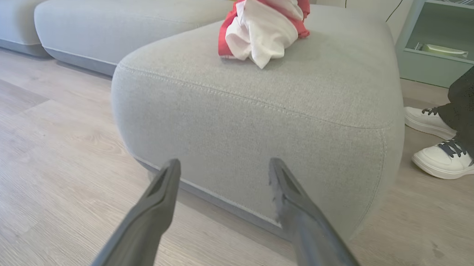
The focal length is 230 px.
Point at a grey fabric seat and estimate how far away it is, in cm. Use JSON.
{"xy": [217, 113], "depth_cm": 35.9}
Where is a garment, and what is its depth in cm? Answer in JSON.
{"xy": [262, 28], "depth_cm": 34.6}
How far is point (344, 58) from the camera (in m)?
0.400
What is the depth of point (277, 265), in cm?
47.0
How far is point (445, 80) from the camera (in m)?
1.276
